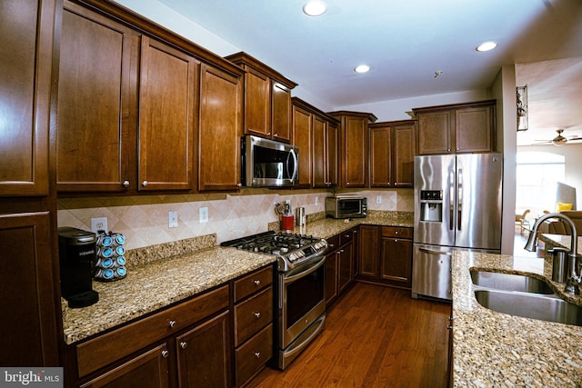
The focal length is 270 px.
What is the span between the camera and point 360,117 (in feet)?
13.6

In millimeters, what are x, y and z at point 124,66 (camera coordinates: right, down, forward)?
(-880, -672, 1438)

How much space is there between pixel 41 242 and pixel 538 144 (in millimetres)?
11407

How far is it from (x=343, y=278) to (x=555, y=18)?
123 inches

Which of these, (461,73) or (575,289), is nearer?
(575,289)

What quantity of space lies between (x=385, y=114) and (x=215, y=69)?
126 inches

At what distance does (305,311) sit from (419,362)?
1030 mm

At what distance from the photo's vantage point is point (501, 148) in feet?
10.1

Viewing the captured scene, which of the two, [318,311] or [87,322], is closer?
[87,322]

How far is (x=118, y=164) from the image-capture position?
1.42m

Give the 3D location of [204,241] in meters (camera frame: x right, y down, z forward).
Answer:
(-0.73, 0.40, 2.29)

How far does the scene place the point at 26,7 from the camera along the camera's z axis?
87cm

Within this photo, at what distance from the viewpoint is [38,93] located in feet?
2.89

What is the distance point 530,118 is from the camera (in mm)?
5543

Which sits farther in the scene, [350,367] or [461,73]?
[461,73]

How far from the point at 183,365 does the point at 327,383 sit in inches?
44.7

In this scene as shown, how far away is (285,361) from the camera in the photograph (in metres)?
2.13

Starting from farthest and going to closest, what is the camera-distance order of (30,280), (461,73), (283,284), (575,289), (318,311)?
(461,73) → (318,311) → (283,284) → (575,289) → (30,280)

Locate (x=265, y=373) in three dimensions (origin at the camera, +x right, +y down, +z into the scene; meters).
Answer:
(-0.20, 1.40, 2.13)

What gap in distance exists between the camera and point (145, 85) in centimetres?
153

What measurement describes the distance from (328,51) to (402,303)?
9.94 feet

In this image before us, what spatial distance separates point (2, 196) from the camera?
82 cm

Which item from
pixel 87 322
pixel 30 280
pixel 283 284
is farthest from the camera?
pixel 283 284
